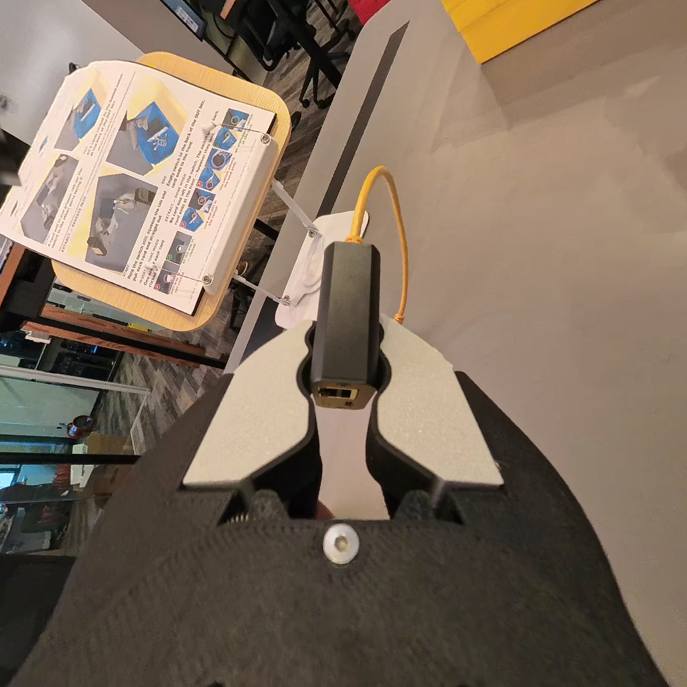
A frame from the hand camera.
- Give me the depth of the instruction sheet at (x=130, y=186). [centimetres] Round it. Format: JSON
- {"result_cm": 38}
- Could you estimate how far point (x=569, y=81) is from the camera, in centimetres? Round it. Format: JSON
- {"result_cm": 29}
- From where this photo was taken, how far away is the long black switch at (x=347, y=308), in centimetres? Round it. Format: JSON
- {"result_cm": 9}
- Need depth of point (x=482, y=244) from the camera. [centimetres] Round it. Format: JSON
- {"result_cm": 31}
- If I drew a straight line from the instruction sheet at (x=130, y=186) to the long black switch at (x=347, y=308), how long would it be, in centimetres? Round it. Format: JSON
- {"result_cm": 45}
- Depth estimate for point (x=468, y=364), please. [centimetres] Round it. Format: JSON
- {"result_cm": 28}
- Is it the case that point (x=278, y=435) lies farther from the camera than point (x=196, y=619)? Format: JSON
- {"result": true}
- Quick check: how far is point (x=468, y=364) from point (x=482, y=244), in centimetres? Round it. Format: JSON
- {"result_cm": 13}
